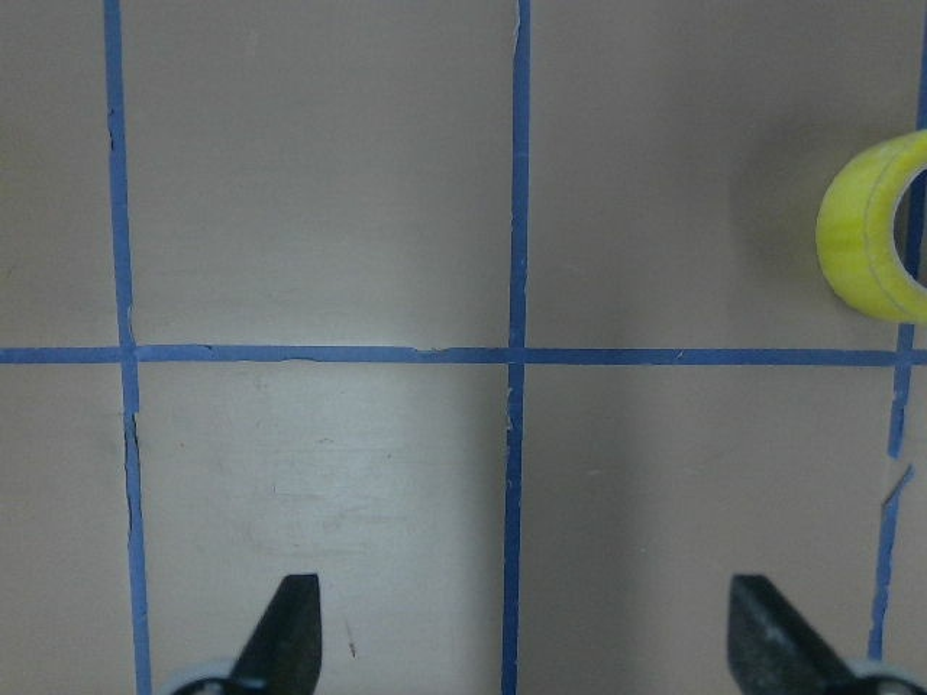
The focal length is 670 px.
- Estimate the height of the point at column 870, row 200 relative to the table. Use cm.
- about 4.8 centimeters
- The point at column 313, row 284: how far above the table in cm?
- about 0.0 centimeters
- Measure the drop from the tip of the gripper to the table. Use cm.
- about 26.2 centimeters
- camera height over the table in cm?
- about 41.4 centimeters
